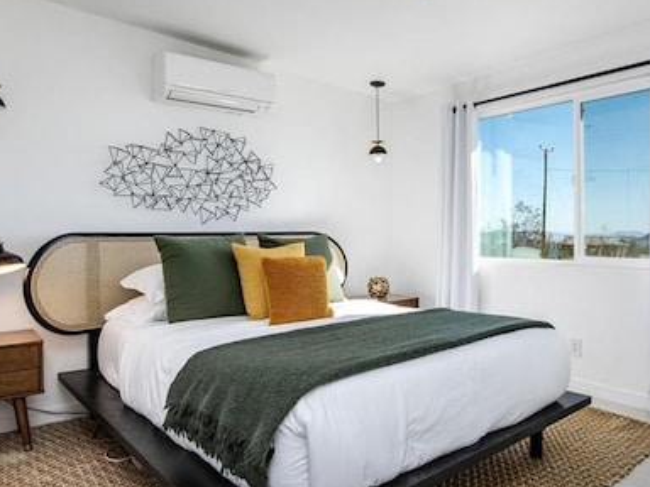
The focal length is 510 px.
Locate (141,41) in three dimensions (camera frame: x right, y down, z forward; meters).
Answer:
(-1.21, -1.36, 3.54)

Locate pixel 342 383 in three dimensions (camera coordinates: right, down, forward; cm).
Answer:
(7, 47, 174)

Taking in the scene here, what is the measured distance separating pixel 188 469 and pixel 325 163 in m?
3.08

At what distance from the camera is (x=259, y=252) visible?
3167 millimetres

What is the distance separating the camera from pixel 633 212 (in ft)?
10.8

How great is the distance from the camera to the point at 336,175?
15.2 feet

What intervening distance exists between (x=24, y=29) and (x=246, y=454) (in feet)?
9.31

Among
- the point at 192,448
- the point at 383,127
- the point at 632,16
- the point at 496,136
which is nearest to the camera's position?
the point at 192,448

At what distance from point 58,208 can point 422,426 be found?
2566mm

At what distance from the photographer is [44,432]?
3.13m

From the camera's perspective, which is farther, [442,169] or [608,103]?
[442,169]

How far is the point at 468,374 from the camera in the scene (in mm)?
2034

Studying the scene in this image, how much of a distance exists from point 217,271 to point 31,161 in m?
1.26

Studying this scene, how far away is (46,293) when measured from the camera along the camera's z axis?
3123 millimetres

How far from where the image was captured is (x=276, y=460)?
1.60 meters

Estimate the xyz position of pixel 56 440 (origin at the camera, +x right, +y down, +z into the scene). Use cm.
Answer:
(-145, 108, 301)

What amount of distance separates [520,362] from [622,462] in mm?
840

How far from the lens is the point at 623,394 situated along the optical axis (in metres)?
3.28

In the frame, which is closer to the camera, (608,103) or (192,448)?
(192,448)

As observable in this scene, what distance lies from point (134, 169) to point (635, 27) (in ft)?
11.3

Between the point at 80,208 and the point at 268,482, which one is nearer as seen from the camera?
the point at 268,482

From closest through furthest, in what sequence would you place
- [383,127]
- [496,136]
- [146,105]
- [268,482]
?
1. [268,482]
2. [146,105]
3. [496,136]
4. [383,127]

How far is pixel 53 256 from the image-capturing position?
3147 millimetres
